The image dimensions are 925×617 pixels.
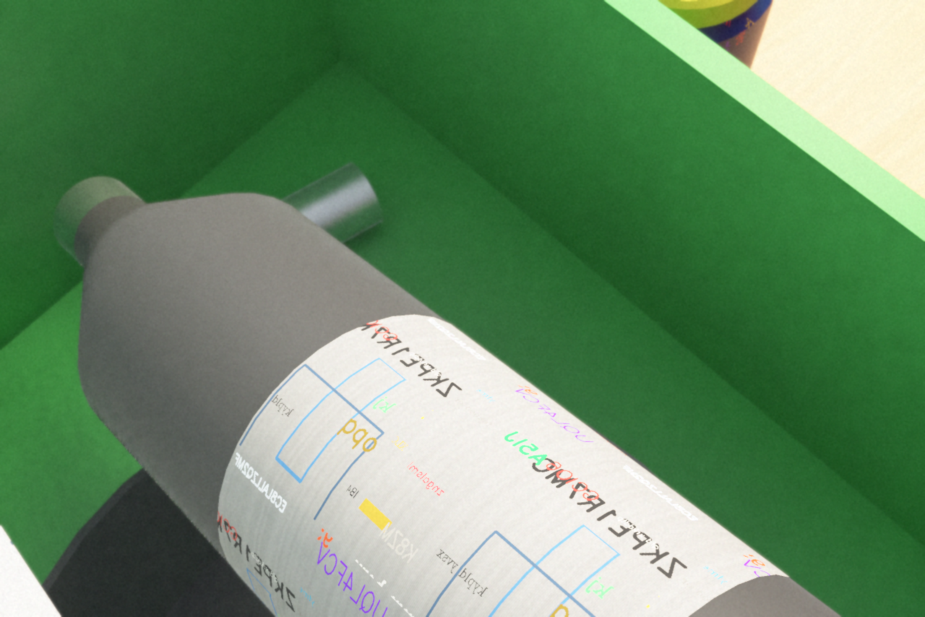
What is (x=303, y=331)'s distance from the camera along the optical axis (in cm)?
32.1

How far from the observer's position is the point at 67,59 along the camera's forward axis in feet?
1.39

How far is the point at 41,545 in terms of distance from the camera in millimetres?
477

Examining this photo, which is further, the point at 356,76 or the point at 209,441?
the point at 356,76

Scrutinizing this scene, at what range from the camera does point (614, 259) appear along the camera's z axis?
49.4cm

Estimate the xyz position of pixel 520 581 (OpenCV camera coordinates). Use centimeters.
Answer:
(1.2, 5.6, 26.0)

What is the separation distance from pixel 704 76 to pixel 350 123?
22.3cm

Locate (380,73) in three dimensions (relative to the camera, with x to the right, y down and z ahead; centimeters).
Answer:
(-3.5, -9.9, 53.7)

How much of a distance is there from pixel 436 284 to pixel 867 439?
177 millimetres

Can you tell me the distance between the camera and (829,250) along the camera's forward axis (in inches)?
14.71

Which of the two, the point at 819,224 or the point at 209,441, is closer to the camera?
the point at 209,441

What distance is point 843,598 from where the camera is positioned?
0.46 m

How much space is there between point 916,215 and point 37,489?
1.091ft

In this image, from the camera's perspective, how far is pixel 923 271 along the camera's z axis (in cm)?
34.6

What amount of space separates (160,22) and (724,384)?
25.1 centimetres

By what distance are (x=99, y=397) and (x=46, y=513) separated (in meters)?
0.14

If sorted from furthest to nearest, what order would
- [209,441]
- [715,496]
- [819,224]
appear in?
[715,496], [819,224], [209,441]

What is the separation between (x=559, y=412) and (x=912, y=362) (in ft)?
0.44

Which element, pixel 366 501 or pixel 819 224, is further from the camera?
pixel 819 224

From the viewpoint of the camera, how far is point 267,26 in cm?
49.9

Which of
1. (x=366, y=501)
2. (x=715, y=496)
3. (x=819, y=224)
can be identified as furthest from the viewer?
(x=715, y=496)

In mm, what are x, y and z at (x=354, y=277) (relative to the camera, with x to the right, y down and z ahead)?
(-29, -8, 343)

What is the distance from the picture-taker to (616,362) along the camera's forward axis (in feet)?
1.65
